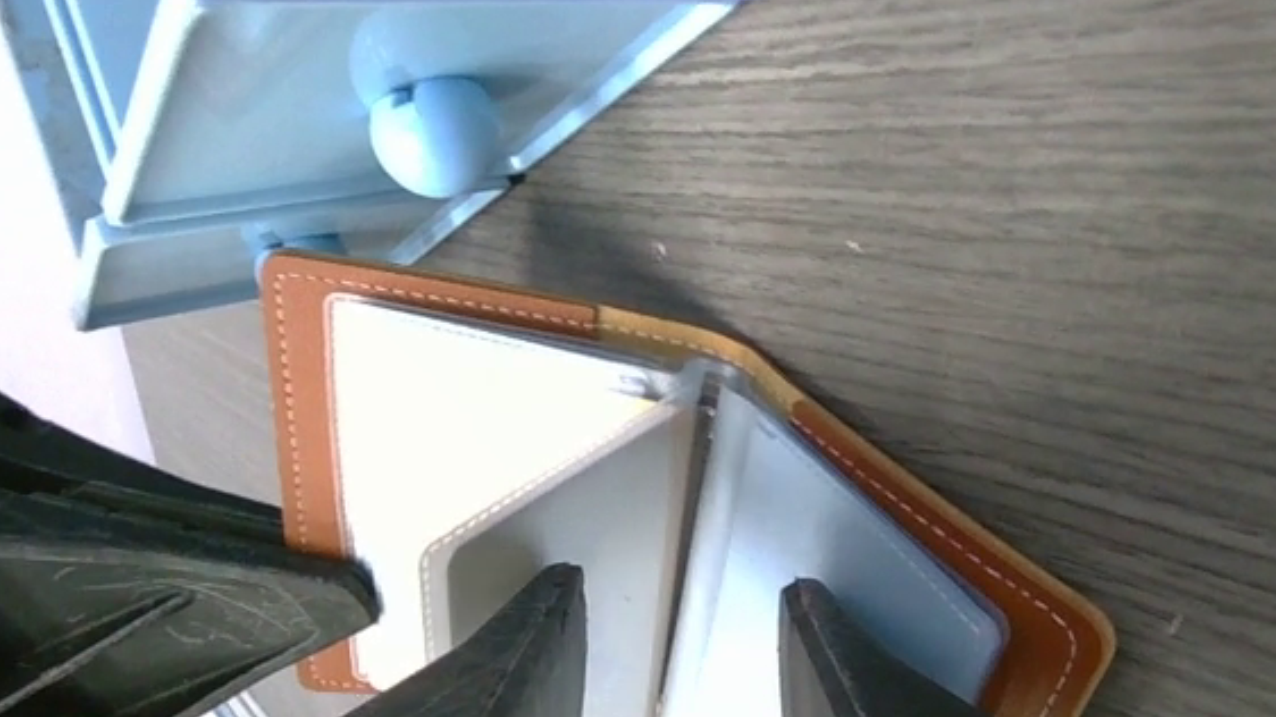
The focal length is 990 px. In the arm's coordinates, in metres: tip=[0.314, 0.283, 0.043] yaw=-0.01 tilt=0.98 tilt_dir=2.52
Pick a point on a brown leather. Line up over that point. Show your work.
Brown leather: at (1059, 652)
Spot straight below the gripper: (773, 555)
Offset right in the image ≈ 0.048 m
Offset up in the image ≈ 0.002 m
Image right, in the arm's axes = (cos(yaw), sin(yaw)) = (cos(-0.01), sin(-0.01)) = (1.000, -0.010)
Image up, in the arm's axes = (-sin(yaw), cos(yaw)) = (0.010, 1.000)
Move = offset right · image right + offset up · image up = 0.048 · (1.000, -0.010) + 0.002 · (0.010, 1.000) = (0.048, 0.002) m
Target = tip + move = (0.314, 0.283) + (0.048, 0.002) = (0.362, 0.285) m
Distance to move = √(0.048² + 0.002²) = 0.048 m
Already lined up (within 0.02 m)? 0.048 ≥ 0.02, so no
